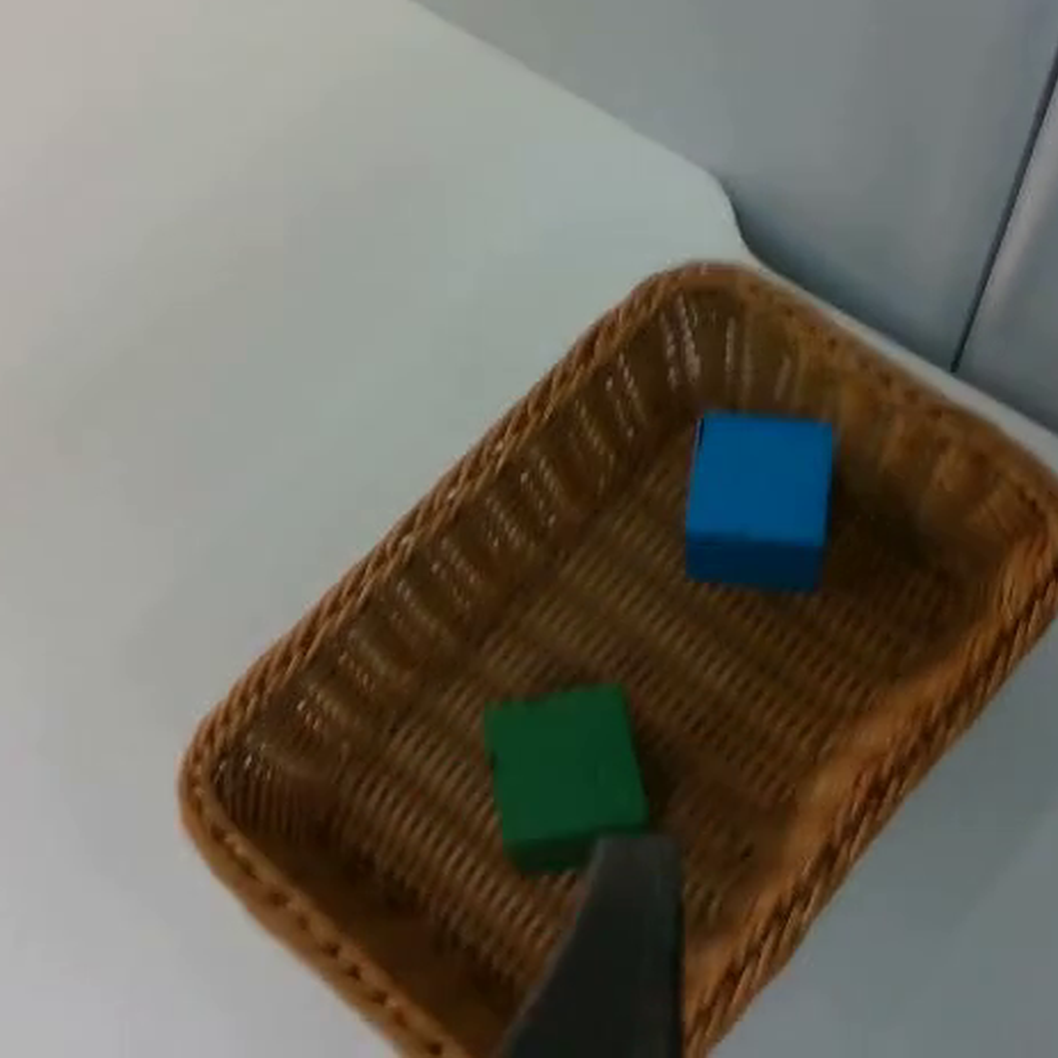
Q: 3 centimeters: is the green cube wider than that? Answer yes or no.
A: yes
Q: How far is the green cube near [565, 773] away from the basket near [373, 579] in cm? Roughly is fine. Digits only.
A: 10
